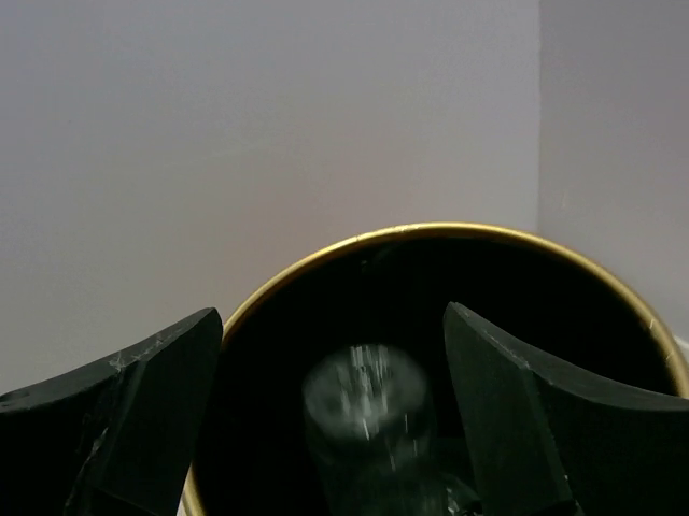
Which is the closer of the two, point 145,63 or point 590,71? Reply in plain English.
Point 145,63 is closest.
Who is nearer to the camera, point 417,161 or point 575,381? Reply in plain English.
Point 575,381, I think.
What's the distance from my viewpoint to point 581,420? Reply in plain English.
6.3 centimetres, roughly.
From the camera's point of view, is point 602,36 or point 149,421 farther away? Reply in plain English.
Point 602,36.
